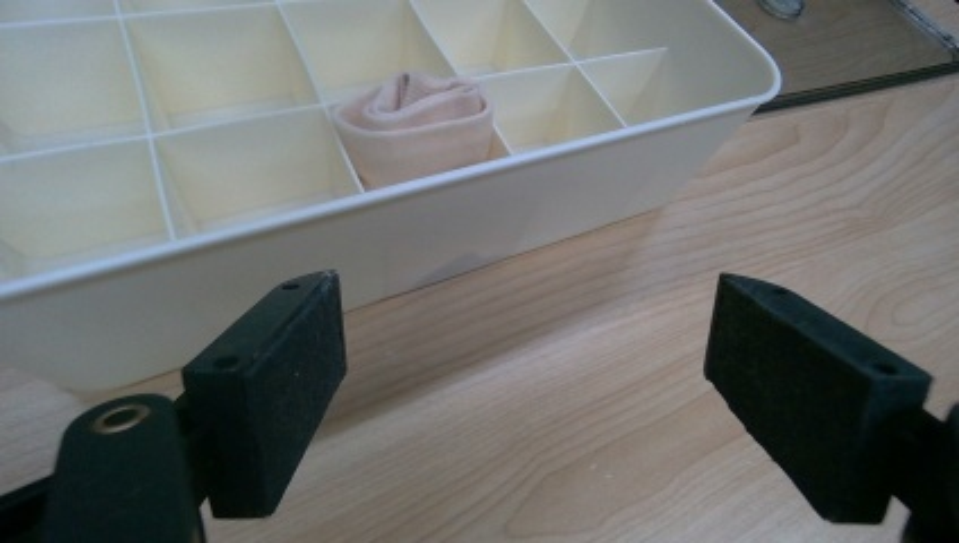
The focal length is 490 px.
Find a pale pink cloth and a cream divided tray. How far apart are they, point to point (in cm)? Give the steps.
Pale pink cloth: pixel (415, 127), depth ≈ 16.5 cm
Cream divided tray: pixel (211, 141), depth ≈ 16.9 cm
Difference across the image ≈ 7.1 cm
Depth difference = 16.9 - 16.5 = 0.4 cm
Total distance = sqrt(difference across the image^2 + depth difference^2) = sqrt(7.1^2 + 0.4^2) = 7.1 cm
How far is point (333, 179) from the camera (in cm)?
20.5
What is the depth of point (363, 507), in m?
0.161
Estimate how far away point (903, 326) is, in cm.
24.6
